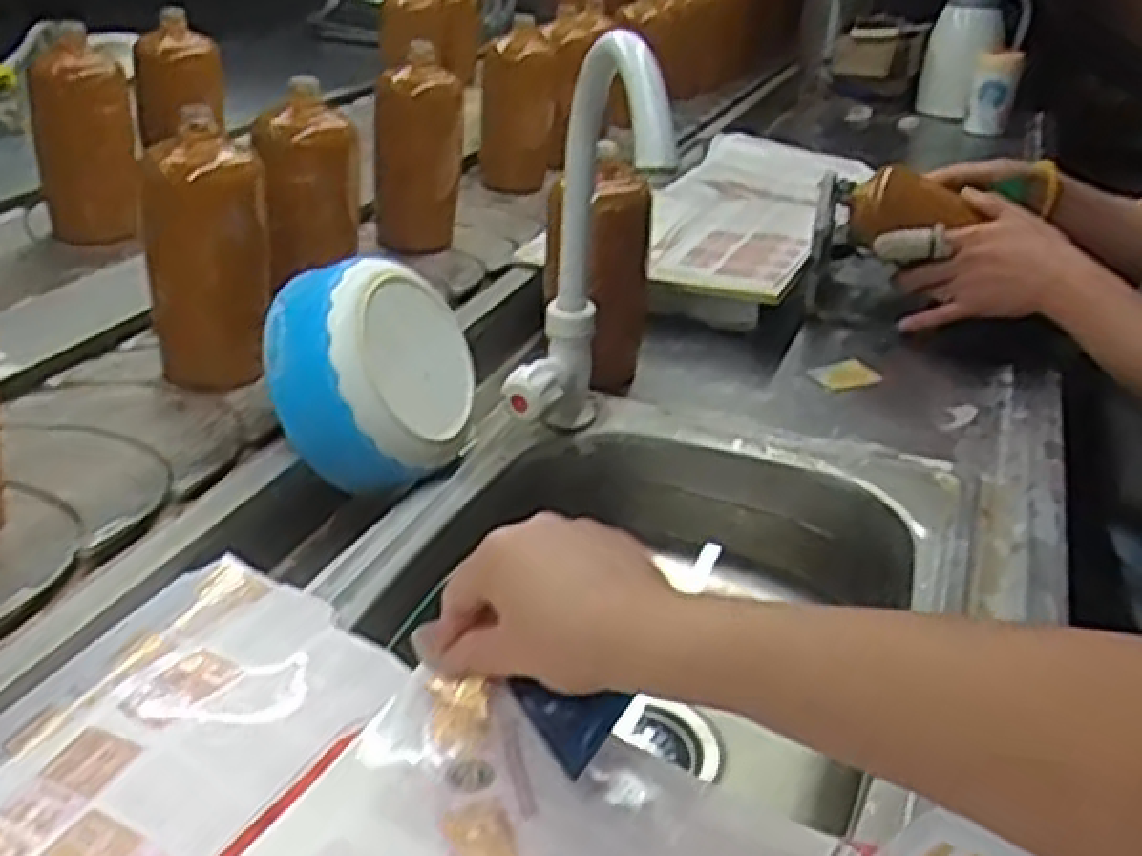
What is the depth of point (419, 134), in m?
1.050
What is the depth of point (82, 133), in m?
0.994
